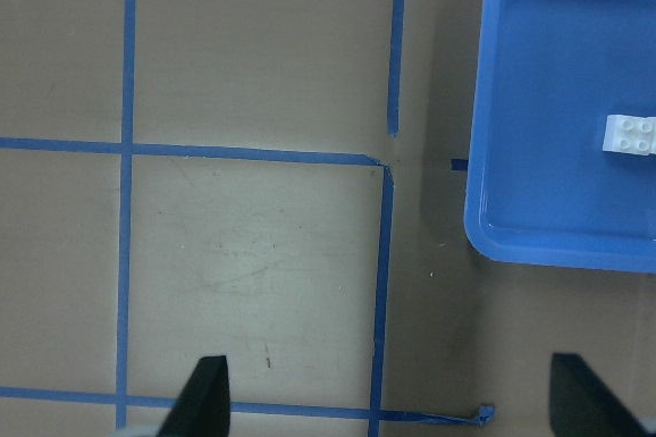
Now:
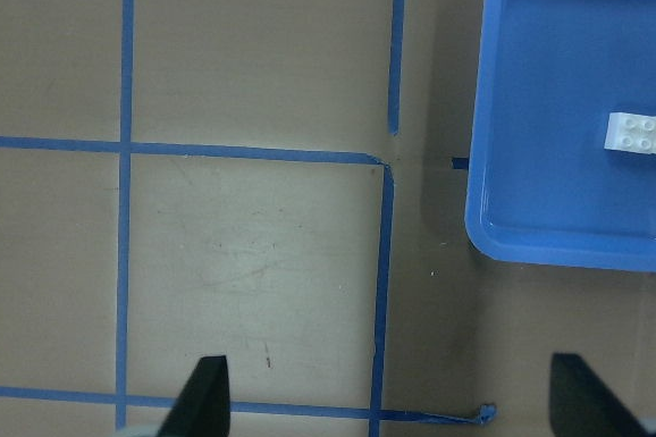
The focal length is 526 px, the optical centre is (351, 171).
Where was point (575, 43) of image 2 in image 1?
[574, 46]
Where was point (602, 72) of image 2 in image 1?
[600, 74]
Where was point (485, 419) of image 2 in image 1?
[484, 419]
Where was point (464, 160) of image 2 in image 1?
[463, 162]
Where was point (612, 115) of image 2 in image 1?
[610, 117]
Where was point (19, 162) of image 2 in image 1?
[21, 163]
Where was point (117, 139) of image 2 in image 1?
[118, 140]
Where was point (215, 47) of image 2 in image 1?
[216, 49]
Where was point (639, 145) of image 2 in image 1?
[637, 147]
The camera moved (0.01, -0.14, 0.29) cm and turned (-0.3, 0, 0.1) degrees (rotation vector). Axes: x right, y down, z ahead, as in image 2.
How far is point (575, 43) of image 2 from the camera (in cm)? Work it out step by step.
In image 1: (574, 46)
Lens distortion: small
Corrected for the turn = (574, 46) rotated by (0.3, 0, -0.1) degrees = (574, 43)
Shift in x = 574 - 575 = -1 px, too small to triangulate
Depth ≈ 46.3 cm
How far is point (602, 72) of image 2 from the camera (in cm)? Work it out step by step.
In image 1: (600, 74)
Lens distortion: small
Corrected for the turn = (600, 74) rotated by (0.3, 0, -0.1) degrees = (600, 71)
Shift in x = 600 - 602 = -2 px, too small to triangulate
Depth ≈ 46.4 cm
